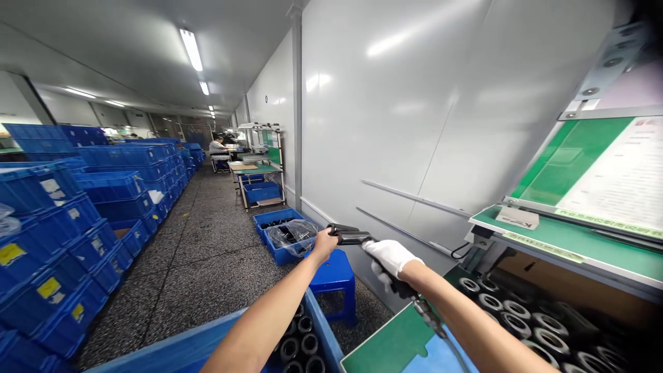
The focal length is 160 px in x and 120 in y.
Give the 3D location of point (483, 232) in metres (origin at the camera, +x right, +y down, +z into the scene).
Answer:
(0.426, 0.168, 0.441)

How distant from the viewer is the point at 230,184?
4.347 metres

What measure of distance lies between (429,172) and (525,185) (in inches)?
12.71

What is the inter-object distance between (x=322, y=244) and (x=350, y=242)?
96 millimetres

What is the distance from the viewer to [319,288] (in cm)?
92.8

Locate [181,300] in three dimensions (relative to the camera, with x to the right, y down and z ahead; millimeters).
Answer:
(-1182, 1209, 1279)

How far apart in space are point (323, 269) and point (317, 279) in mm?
80

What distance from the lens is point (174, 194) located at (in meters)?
3.131

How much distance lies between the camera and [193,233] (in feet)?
7.318

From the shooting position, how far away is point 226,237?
210.8 cm

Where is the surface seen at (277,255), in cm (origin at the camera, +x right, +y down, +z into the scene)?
(-49.8, 89.3, 155.5)

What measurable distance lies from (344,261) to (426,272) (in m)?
0.933

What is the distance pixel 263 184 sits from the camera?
115.10 inches

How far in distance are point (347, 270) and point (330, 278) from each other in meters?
0.117

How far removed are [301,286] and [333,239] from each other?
0.172m

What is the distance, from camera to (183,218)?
2.656 m

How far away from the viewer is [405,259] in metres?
0.277

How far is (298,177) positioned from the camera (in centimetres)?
213.9
